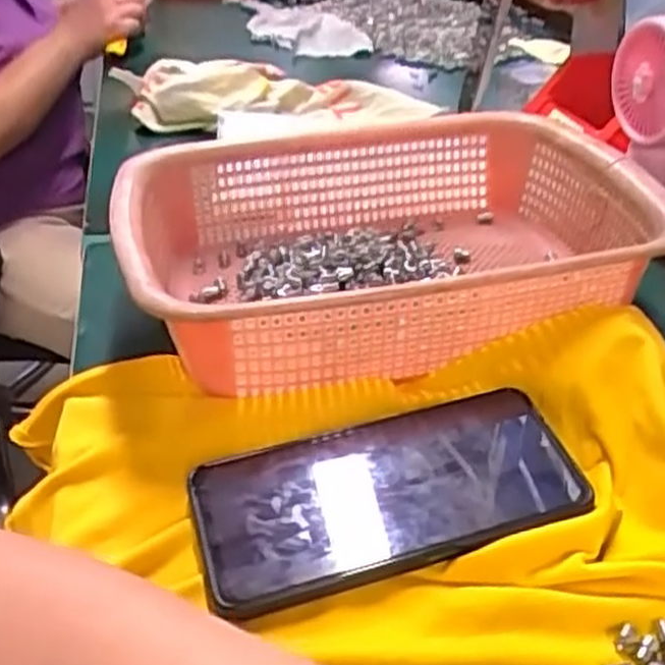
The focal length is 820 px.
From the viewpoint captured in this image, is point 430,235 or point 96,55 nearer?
point 430,235

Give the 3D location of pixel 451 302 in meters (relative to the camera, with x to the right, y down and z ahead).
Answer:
(0.056, -0.014, 0.386)

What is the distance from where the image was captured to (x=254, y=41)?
1154 mm

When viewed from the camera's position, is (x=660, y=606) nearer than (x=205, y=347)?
Yes

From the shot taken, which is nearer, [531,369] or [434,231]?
[531,369]

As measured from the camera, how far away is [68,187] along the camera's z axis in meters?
1.112

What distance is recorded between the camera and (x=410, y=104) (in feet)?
2.684

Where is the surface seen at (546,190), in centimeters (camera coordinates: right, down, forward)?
(14.1, -9.4, 53.9)

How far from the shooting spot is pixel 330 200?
0.571 metres

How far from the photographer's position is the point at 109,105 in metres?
0.926

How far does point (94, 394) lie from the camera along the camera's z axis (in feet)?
1.396

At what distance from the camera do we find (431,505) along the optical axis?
0.337 meters

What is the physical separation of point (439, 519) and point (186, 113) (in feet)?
1.784

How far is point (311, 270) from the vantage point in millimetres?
490

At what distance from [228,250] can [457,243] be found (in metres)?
0.153

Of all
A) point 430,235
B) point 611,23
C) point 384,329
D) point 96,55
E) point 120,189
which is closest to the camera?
point 384,329

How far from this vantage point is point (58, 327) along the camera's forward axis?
39.60 inches

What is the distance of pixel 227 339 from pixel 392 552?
11.9 centimetres

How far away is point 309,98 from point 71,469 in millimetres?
529

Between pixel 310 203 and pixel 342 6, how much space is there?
2.417 ft

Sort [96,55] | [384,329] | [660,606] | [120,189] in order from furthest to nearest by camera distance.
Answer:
[96,55]
[120,189]
[384,329]
[660,606]

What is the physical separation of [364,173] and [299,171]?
4.5cm

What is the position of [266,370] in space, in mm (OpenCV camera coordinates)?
(-32, 18, 396)
